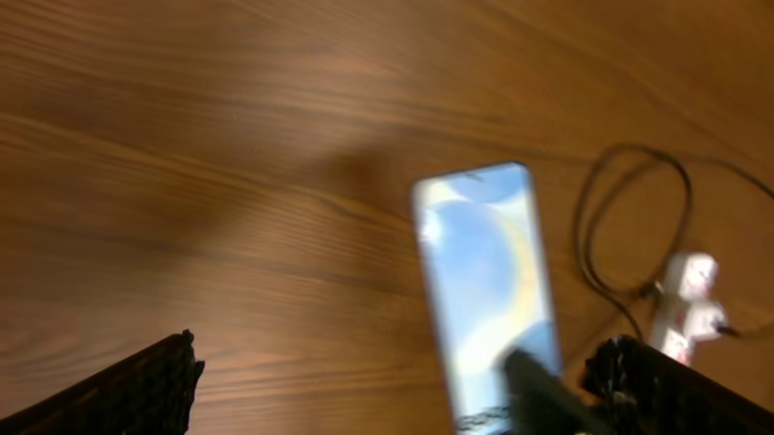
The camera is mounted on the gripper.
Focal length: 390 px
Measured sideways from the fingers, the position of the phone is 5.0 cm to the right.
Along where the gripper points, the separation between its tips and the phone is 13.4 cm.
